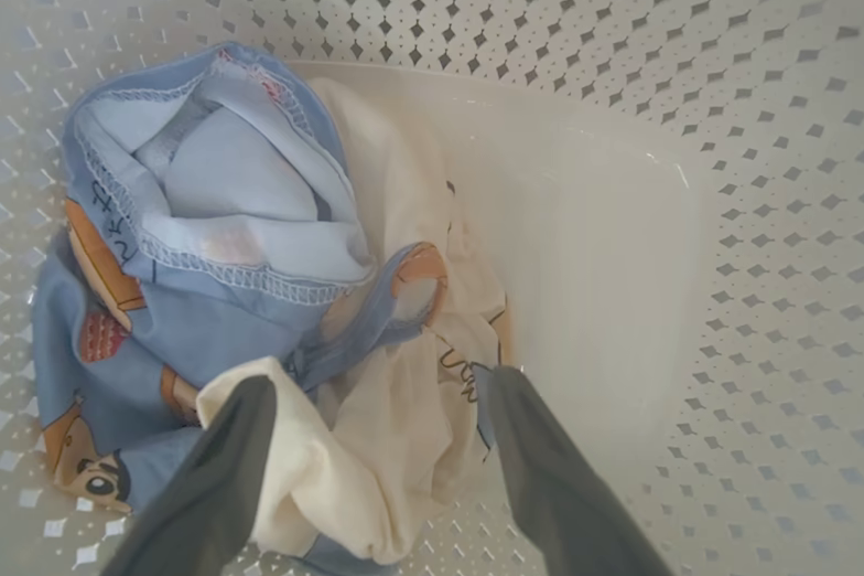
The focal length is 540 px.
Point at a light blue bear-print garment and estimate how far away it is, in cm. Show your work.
Position in the image: (209, 195)
Opposite edges: (34, 350), (343, 157)
Size in pixels = √((343 - 34)² + (350 - 157)²) = 364 px
Real size ≈ 11.2 cm
Distance = focal length × real size / size in pixels = 540 × 11.2 / 364 = 16.6 cm
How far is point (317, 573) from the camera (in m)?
0.172
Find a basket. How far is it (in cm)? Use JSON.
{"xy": [754, 102], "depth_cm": 18.0}
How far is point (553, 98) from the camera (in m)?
0.217
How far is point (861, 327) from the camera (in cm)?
16.1
